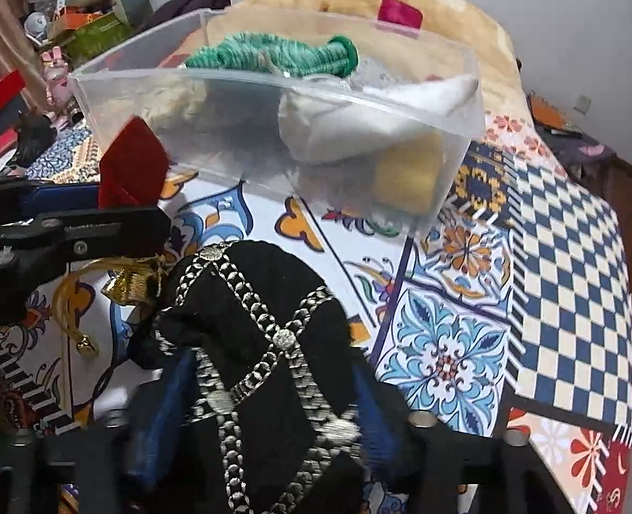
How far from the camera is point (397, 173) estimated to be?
0.14 m

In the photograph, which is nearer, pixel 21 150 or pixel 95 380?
pixel 95 380

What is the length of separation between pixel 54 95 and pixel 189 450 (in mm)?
1244

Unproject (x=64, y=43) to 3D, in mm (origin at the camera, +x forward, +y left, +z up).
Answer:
(963, 1116, 1053)

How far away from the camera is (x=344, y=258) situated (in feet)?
0.54

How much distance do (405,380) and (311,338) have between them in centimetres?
4.6

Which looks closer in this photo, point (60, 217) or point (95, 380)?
point (60, 217)

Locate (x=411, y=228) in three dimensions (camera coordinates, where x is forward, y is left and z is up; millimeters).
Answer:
(168, -50, 15)

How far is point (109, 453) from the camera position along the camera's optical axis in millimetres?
52

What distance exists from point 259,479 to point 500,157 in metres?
0.27

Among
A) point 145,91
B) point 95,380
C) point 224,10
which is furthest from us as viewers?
point 224,10

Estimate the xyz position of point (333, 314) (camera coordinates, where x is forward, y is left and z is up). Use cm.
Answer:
(12.6, -0.7, -2.2)

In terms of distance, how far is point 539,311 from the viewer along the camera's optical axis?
0.498 ft

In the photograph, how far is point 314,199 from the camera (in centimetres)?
18.2

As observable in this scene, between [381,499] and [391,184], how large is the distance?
134 mm

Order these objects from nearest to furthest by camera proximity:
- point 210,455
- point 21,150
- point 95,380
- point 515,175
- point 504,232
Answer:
1. point 210,455
2. point 95,380
3. point 504,232
4. point 515,175
5. point 21,150

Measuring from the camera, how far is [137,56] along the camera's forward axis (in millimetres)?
202

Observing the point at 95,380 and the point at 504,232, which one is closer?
the point at 95,380

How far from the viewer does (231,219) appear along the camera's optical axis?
0.18 m

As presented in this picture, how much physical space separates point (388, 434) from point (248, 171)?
0.16 metres

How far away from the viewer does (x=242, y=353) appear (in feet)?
0.36

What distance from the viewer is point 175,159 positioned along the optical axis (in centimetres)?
20.2

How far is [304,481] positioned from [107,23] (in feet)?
6.05
